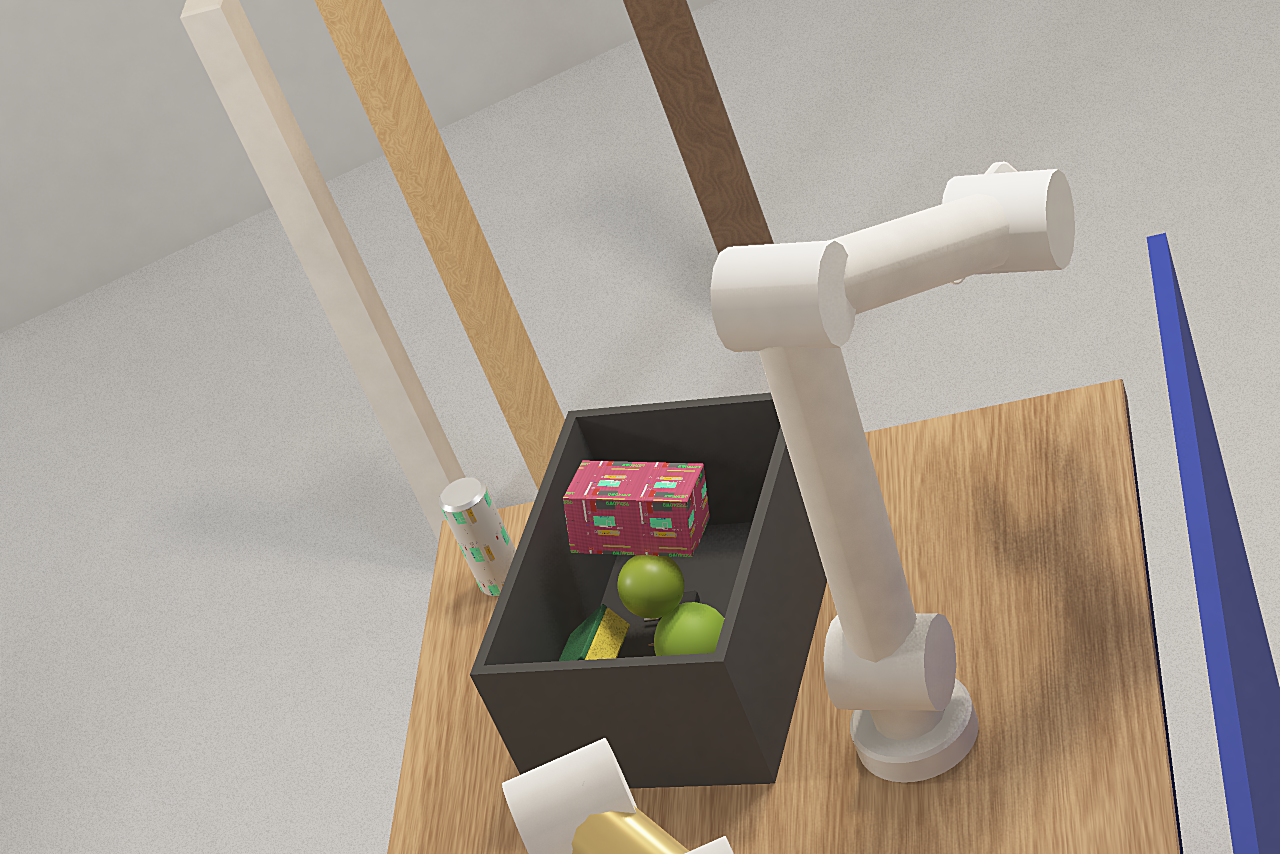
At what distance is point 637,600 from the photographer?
2.743m

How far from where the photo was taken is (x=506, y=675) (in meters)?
2.648

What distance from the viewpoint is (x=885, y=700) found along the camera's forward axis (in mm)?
2557

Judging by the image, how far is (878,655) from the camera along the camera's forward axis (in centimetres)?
254.0

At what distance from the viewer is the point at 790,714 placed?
272.0 centimetres

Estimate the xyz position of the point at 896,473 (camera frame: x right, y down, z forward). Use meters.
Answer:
(0.272, 0.049, 2.951)

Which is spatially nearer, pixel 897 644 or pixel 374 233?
pixel 897 644

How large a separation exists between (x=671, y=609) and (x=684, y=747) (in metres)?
0.160

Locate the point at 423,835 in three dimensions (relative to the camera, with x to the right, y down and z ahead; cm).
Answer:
(-21.5, 40.6, 276.2)

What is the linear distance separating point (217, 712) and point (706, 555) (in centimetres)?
166.3

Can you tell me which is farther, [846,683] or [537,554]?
[537,554]

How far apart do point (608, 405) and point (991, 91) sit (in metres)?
0.962

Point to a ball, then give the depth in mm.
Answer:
(651, 585), 2737 mm

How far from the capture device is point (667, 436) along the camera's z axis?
2.904 m

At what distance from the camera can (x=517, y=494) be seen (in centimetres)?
457.9

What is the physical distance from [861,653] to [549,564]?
41.1cm

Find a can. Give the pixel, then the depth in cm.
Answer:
(478, 532), 294.4 cm

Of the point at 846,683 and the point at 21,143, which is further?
the point at 21,143

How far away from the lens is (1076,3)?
5166 mm
